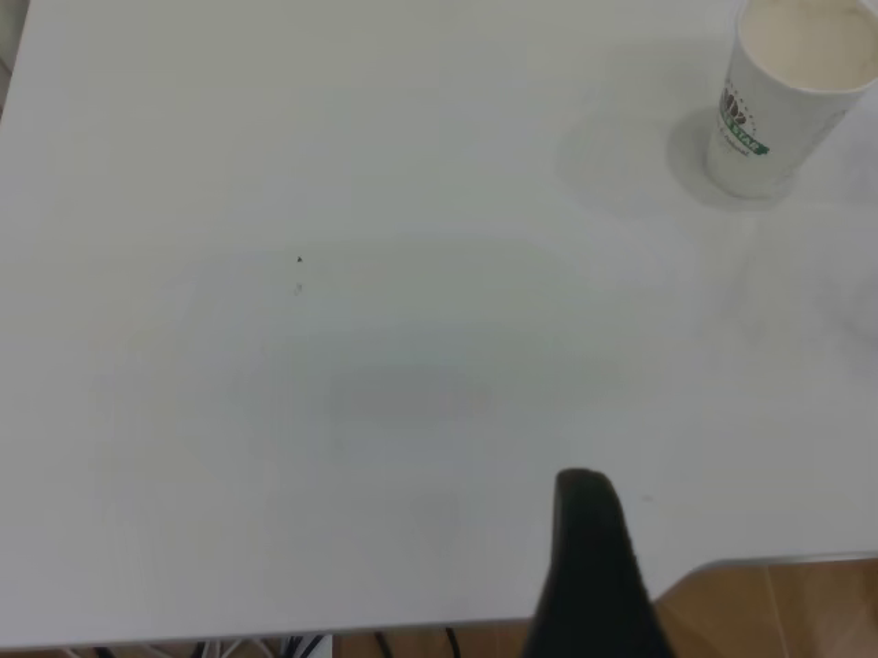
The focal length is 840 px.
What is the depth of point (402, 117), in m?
0.61
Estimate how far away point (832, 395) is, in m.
0.51
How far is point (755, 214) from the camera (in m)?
0.57
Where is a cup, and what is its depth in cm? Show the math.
Location: (786, 93)
Endpoints: (724, 81), (848, 110)
Size in the image = sqrt((848 - 724)**2 + (110 - 81)**2) = 127 px
True size ~ 7.1 cm
Depth = focal length * true size / size in the image = 840 * 7.1 / 127 = 47.0 cm
